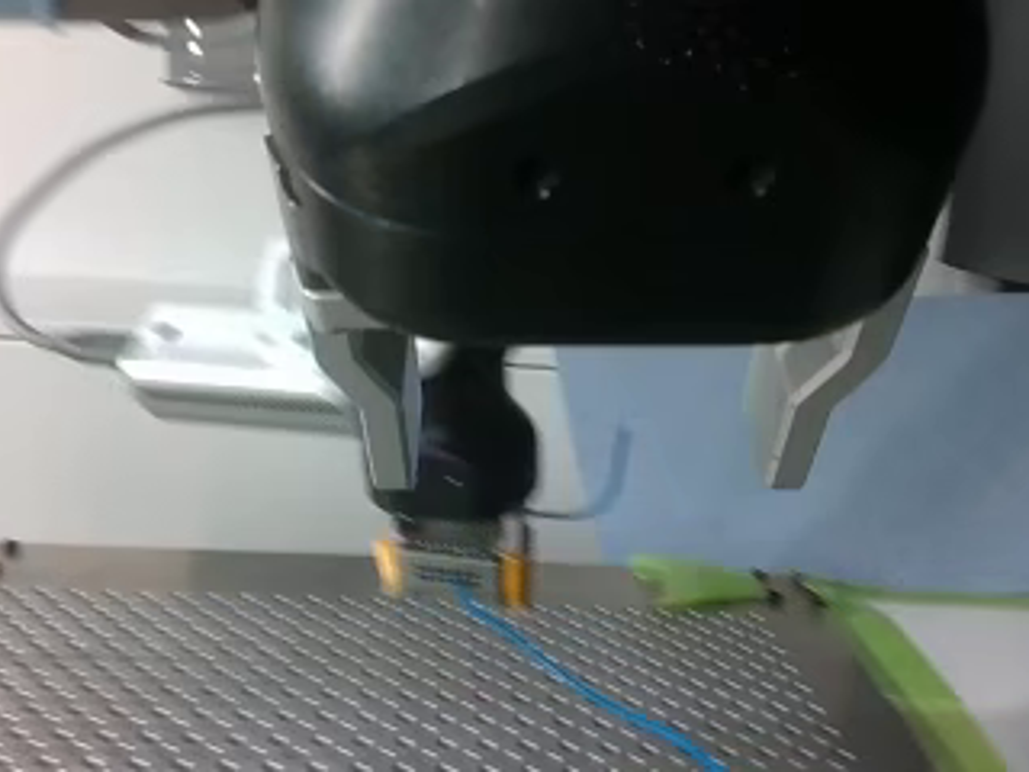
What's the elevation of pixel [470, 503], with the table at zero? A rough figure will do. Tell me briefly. Measured up from the table, pixel [470, 503] is at 156 mm.
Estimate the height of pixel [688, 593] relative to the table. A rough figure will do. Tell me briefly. Pixel [688, 593] is 0 mm above the table.
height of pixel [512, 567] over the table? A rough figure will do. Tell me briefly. Pixel [512, 567] is 121 mm above the table.
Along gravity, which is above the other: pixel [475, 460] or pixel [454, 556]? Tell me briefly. Of pixel [475, 460] and pixel [454, 556], pixel [475, 460] is higher.
